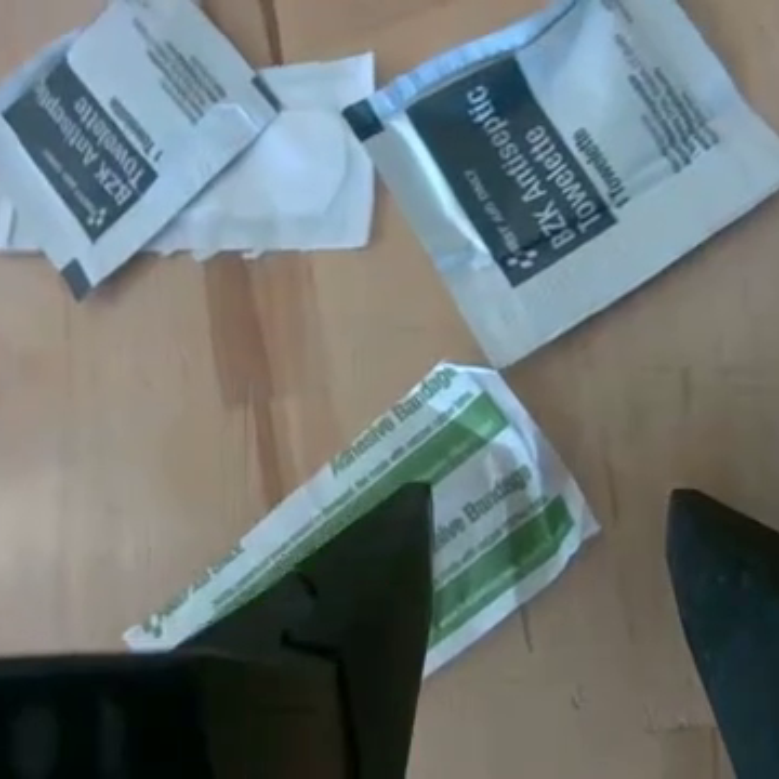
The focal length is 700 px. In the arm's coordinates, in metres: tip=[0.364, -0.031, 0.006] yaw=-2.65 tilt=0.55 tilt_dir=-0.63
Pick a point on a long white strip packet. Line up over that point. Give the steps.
Long white strip packet: pixel (457, 440)
Spot straight below the gripper: (564, 518)
Gap right in the image ≈ -0.018 m
Gap up in the image ≈ 0.013 m
Image right, in the arm's axes = (cos(yaw), sin(yaw)) = (cos(-2.65), sin(-2.65)) = (-0.882, -0.472)
Image up, in the arm's axes = (-sin(yaw), cos(yaw)) = (0.472, -0.882)
Move = gap right × image right + gap up × image up = -0.018 × (-0.882, -0.472) + 0.013 × (0.472, -0.882) = (0.022, -0.003) m
Goal = tip + move = (0.364, -0.031) + (0.022, -0.003) = (0.386, -0.034) m
Length of the move = √(0.022² + (-0.003)²) = 0.022 m
Lined up to begin with (within 0.02 m)? 0.022 ≥ 0.02, so no
